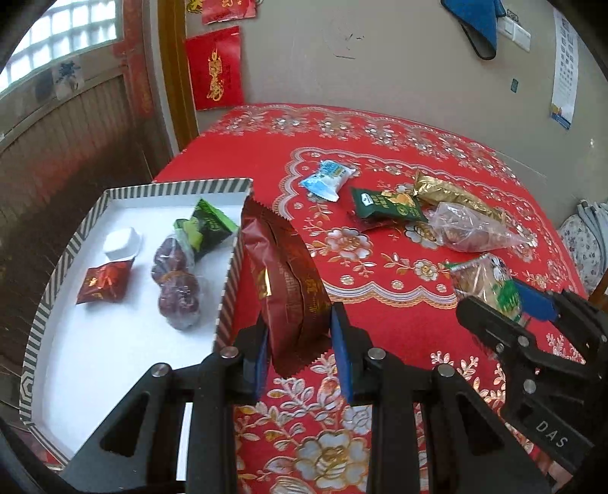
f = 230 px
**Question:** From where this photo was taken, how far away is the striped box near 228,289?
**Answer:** approx. 0.162 m

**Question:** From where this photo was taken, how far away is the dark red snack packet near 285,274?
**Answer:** approx. 0.096 m

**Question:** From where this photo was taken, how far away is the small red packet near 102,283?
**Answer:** approx. 0.160 m

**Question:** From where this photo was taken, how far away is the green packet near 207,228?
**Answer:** approx. 0.198 m

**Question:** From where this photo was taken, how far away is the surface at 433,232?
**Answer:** approx. 0.253 m

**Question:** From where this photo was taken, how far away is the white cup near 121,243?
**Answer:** approx. 0.198 m

